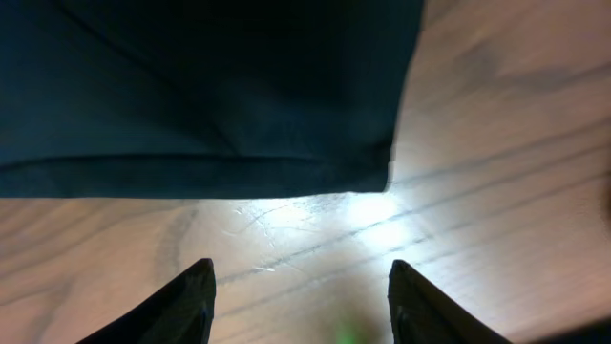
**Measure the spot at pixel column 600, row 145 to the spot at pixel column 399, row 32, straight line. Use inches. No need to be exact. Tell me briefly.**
Just about 4 inches.

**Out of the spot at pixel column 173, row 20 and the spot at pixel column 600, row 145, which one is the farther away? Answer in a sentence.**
The farther one is the spot at pixel column 600, row 145.

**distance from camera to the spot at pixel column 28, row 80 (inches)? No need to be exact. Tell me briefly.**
Roughly 4 inches.

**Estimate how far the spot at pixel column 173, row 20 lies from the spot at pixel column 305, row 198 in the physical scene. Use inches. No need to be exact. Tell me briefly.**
Just about 3 inches.

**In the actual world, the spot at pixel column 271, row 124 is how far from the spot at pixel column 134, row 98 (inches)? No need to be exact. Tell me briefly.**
About 2 inches apart.

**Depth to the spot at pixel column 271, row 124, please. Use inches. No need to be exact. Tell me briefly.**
5 inches or so.

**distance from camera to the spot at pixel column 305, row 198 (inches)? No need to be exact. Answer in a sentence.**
That's 5 inches.

